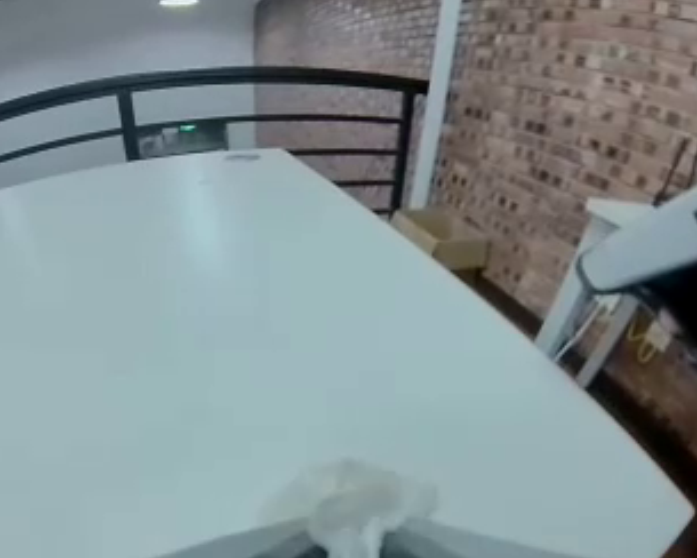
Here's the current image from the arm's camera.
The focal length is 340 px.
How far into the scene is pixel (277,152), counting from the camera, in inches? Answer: Relative to the camera, pixel (277,152) sits at a depth of 25.9 in.
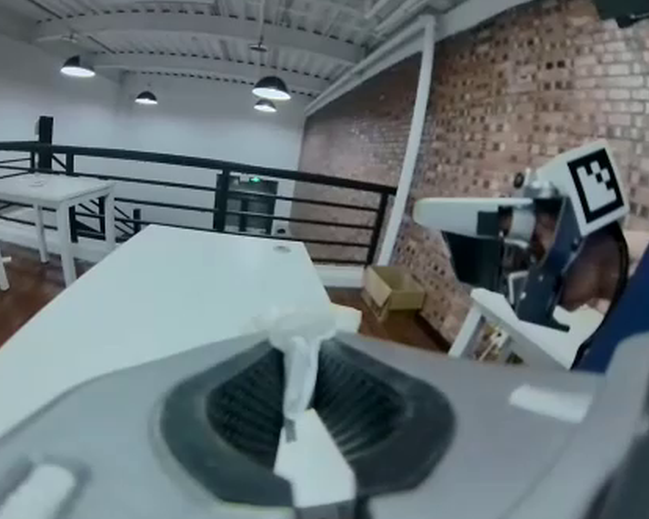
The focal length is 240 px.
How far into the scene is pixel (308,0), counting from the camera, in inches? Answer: Relative to the camera, pixel (308,0) sits at a depth of 62.2 in.
